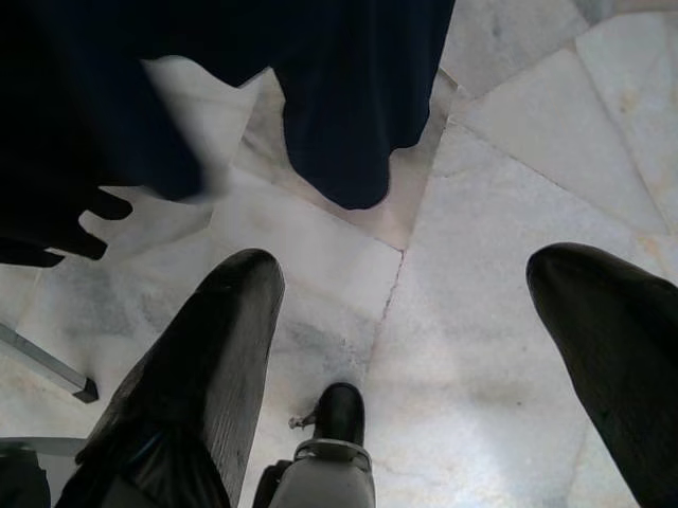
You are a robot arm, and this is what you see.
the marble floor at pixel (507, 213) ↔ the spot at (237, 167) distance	439 millimetres.
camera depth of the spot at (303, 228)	670 millimetres.
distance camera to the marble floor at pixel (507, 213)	660 millimetres.
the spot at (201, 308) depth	69 millimetres.
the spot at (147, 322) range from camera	661 millimetres.
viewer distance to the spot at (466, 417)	615 millimetres.
